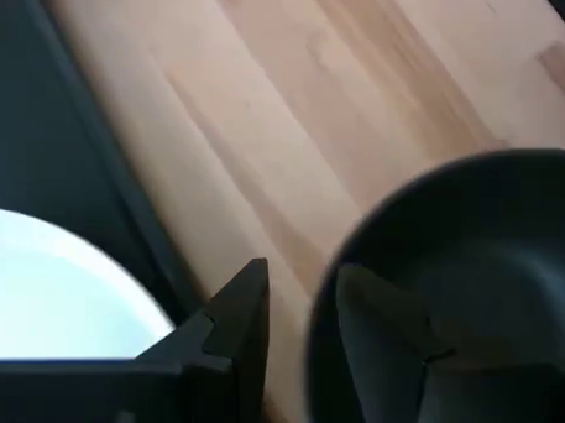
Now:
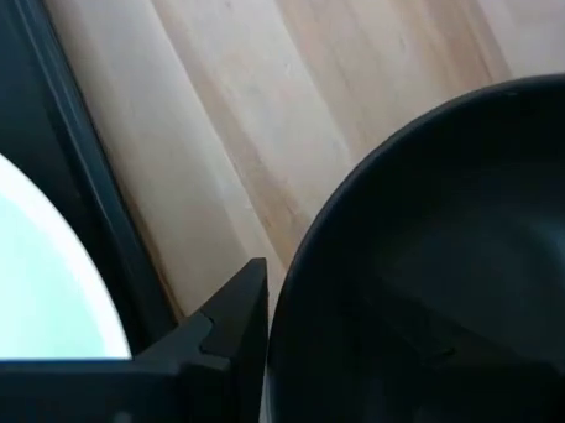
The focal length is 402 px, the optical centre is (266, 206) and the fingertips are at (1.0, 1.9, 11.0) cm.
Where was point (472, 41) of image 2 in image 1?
[447, 105]
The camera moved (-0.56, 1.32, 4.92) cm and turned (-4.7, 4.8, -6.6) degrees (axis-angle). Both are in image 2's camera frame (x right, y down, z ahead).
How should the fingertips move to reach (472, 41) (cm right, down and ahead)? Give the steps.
Same point in image 1: (447, 105)
Lens distortion: small
Without the rotation = (447, 105) rotated by (4.7, -4.8, 6.6) degrees = (423, 93)
Parallax in y = 93 − 41 = 52 px
Pixels from centre = 93 − 206 = -113 px
Depth = (focal length × move down − pixels from centre × move ahead) ÷ parallax = (402 × 1.32 − (-113) × 4.92) ÷ 52 = (530.64 − (-555.96)) ÷ 52 = 1086.6 ÷ 52 = 20.9 cm
Right of the camera ≈ 10.8 cm
Down from the camera ≈ -8.7 cm
From the fingertips = (right, down, depth) − fingertips = (10.8, -8.7, 20.9) − (1.0, 1.9, 11.0) = (9.8, -10.6, 9.9) cm
Between the fingers? no
